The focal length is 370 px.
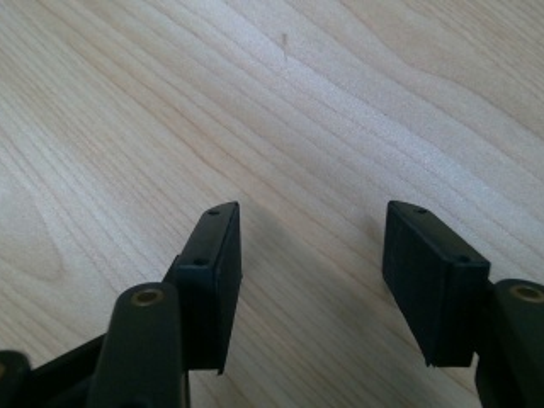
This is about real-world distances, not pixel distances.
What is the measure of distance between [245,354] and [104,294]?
46 mm

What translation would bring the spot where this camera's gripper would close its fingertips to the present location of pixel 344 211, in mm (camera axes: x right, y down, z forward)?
(10, -4, 1)

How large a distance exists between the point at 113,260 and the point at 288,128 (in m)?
0.067

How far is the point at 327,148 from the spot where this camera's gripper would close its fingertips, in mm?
25

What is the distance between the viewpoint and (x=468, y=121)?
115mm

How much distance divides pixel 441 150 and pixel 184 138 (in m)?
0.081

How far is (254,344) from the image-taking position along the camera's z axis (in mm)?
108

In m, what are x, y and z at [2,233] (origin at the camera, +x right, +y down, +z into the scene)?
(-0.083, 0.009, 0.115)

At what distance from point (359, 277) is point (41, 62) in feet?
0.407

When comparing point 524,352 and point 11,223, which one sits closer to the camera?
point 524,352

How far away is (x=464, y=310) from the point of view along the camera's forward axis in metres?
0.068

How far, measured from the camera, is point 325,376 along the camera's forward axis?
10.6 cm

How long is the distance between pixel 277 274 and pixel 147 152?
0.056m

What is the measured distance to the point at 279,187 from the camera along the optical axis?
0.376 ft

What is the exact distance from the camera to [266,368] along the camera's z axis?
10.7 centimetres

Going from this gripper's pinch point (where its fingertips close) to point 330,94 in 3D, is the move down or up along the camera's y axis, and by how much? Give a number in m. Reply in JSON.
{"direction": "up", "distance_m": 0.042}

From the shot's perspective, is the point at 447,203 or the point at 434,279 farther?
the point at 447,203

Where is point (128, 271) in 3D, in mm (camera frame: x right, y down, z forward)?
(-43, 20, 112)

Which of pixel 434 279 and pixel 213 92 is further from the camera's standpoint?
pixel 213 92

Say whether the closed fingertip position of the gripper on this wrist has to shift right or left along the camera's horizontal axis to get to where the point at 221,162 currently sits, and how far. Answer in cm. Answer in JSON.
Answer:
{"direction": "left", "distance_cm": 2.7}

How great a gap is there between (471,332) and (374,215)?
49 mm

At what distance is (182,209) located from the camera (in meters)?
0.115

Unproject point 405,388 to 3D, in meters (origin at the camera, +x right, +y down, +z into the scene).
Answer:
(0.038, 0.053, 0.105)

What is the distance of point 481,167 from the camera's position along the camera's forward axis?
113mm

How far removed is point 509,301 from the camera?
6.2 centimetres
